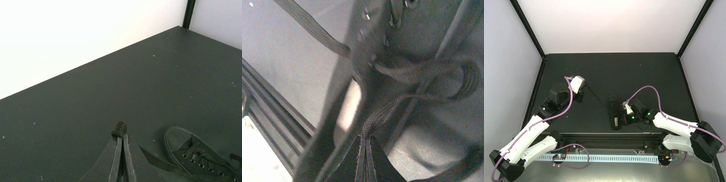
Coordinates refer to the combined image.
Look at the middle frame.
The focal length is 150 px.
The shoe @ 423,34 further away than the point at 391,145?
No
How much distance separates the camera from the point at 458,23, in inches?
3.9
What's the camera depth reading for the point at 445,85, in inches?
4.3
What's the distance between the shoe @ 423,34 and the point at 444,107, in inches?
2.3
